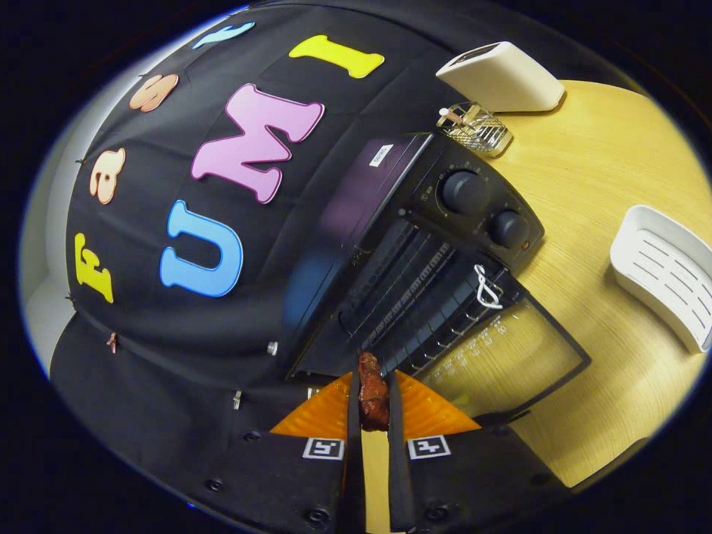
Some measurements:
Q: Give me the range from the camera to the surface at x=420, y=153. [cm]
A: 14.5
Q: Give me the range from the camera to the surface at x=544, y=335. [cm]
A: 17.7
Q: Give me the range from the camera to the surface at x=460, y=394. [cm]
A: 23.1
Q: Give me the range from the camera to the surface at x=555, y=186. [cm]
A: 21.6
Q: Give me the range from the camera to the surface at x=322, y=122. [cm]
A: 54.5
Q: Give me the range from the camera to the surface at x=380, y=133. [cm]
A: 57.3
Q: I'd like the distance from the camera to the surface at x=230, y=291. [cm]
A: 73.0
